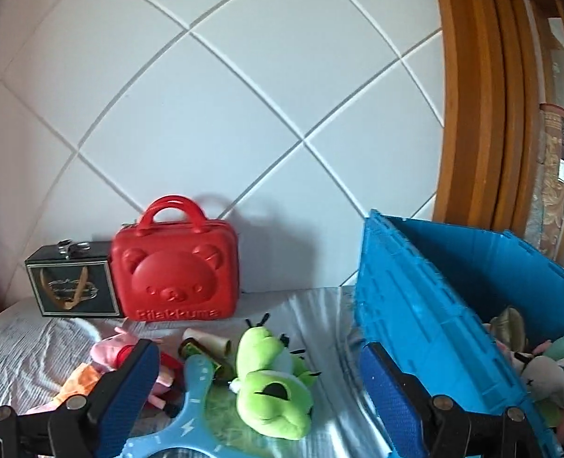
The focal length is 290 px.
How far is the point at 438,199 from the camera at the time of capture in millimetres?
797

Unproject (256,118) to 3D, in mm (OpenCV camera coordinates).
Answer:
(-59, -281, 683)

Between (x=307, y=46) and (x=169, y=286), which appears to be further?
(x=307, y=46)

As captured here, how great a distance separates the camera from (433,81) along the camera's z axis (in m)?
0.746

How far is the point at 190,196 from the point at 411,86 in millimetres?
726

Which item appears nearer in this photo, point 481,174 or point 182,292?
point 182,292

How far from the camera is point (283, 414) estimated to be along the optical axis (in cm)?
34.2

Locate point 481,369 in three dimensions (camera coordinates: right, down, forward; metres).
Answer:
(0.171, 0.108, 0.175)

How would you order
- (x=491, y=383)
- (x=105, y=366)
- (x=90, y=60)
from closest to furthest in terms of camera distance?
(x=491, y=383)
(x=105, y=366)
(x=90, y=60)

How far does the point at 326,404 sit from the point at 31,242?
0.894 metres

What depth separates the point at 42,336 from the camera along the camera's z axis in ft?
1.648

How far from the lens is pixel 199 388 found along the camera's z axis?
16.37 inches

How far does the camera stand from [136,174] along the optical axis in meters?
0.652

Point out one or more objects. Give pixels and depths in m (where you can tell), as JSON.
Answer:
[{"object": "striped grey table", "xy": [1, 369]}, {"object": "light-blue plastic boomerang", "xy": [191, 436], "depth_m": 0.336}, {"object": "green plush frog", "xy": [273, 389], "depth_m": 0.353}]

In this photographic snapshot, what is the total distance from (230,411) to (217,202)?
49.8 centimetres

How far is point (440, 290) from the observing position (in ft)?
0.913

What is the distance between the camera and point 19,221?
0.583m

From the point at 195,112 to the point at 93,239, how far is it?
43.7 cm
